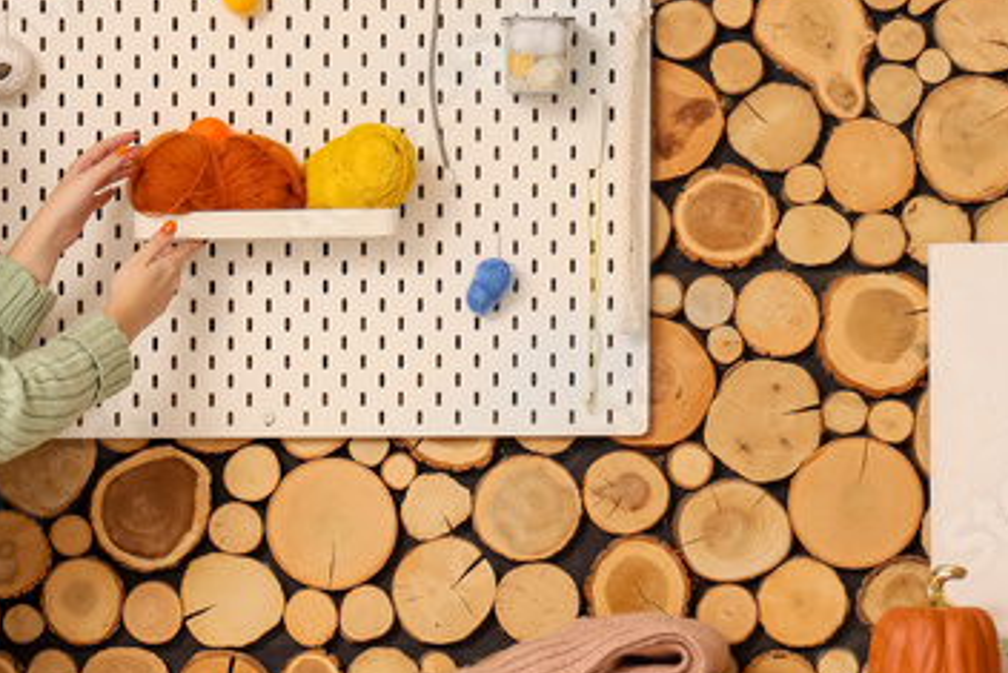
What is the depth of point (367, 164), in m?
3.053
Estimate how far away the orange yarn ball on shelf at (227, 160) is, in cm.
304.3
